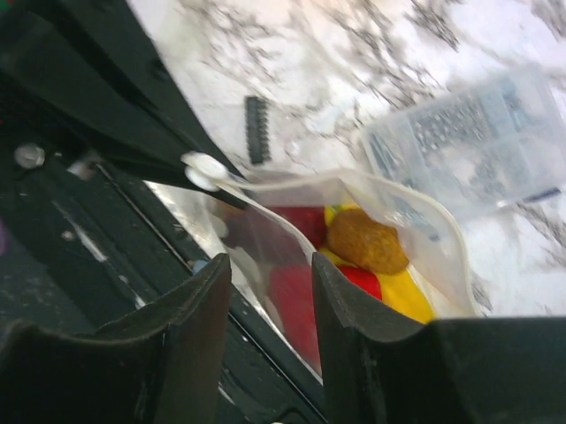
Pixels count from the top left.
Teleop check — nudging the hand 500 millimetres forward, would it still be short of the small black toothed strip?
A) No
B) Yes
Answer: A) No
From the jaws, how far left or right is the small black toothed strip?
A) right by 24 millimetres
B) left by 24 millimetres
Answer: B) left by 24 millimetres
